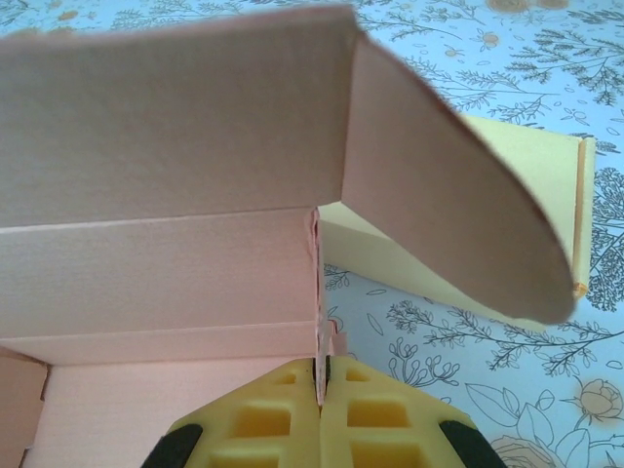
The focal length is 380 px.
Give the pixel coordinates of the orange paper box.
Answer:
(175, 263)

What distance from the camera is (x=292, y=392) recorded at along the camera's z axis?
2.88 inches

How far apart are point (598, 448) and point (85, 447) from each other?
226mm

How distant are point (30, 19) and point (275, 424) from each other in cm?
53.8

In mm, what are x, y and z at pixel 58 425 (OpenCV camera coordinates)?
(-116, 87, 170)

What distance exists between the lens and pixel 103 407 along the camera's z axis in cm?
17.1

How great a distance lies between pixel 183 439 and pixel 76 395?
0.152m

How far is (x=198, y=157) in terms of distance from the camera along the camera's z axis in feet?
0.206

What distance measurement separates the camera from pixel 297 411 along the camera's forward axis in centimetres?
6.7

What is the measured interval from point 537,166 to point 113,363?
23.5cm

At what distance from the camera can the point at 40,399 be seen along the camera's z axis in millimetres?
173

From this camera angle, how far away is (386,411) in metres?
0.071

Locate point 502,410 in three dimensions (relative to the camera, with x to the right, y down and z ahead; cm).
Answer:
(8.8, 8.3, 17.6)

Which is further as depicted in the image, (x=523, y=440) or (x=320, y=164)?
(x=523, y=440)

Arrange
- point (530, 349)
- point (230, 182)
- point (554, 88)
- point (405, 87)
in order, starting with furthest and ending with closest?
point (554, 88) > point (530, 349) > point (230, 182) > point (405, 87)

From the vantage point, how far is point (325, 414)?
0.213 ft

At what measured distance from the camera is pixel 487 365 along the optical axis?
18.7 centimetres

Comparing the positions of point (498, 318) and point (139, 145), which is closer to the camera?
point (139, 145)
